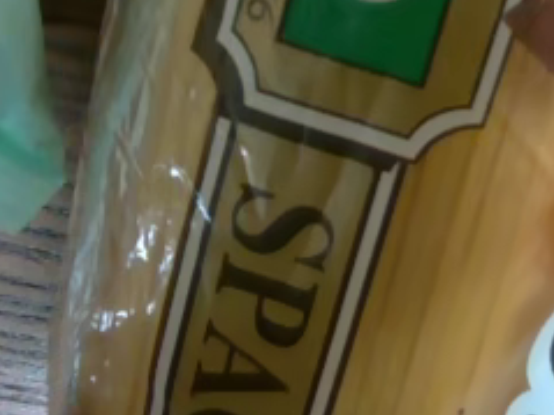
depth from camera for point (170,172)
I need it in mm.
73 mm.
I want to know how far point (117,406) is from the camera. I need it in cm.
7.9 cm.
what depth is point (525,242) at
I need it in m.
0.067 m.
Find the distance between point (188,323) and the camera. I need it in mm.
74 mm.
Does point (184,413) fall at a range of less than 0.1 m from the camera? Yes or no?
Yes.
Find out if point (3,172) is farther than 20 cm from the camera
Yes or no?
No.
